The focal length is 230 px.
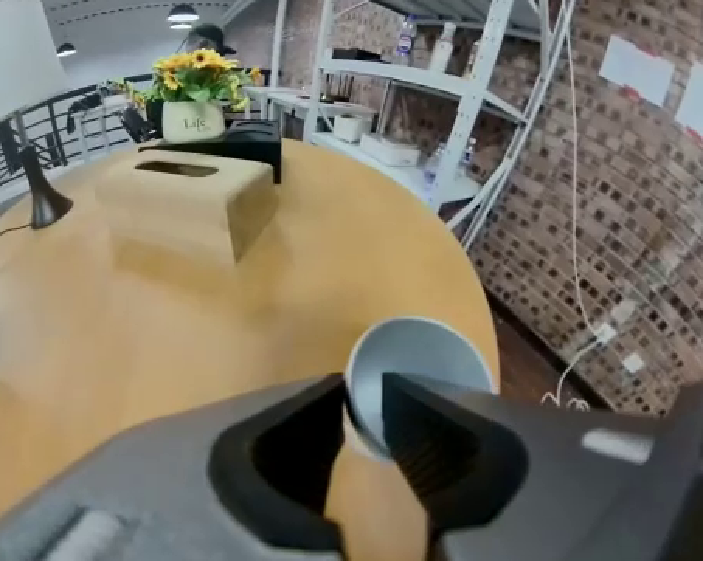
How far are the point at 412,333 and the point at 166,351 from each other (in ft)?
0.63

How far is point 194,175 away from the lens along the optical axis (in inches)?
9.21

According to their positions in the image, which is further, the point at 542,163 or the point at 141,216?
the point at 542,163

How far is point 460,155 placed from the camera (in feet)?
1.95

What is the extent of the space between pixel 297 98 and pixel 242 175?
153.8 centimetres

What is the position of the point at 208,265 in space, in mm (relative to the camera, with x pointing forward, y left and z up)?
(232, 155, 14)

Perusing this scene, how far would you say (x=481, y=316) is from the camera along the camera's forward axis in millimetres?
256

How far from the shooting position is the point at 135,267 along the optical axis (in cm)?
20.5

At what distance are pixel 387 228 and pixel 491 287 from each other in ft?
3.67

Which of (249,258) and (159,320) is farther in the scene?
(249,258)

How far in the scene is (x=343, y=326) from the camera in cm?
21.8

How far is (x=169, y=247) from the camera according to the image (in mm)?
227

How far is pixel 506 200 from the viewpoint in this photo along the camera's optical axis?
3.174 feet

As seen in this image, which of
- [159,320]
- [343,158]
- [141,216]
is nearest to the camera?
[159,320]

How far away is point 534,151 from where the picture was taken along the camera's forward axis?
77.6 centimetres

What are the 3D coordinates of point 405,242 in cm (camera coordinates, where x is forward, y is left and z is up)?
(33.0, -7.9, 5.5)

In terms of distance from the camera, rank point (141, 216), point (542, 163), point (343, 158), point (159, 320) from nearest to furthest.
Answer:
point (159, 320), point (141, 216), point (343, 158), point (542, 163)

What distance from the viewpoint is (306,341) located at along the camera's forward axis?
200 mm

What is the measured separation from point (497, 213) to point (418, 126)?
0.68 m

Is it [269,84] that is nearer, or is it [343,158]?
[343,158]

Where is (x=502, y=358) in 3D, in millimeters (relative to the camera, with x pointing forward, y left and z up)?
(1005, -725, -393)

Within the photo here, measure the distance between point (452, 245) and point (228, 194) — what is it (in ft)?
1.04

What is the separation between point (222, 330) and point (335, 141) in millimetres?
1098
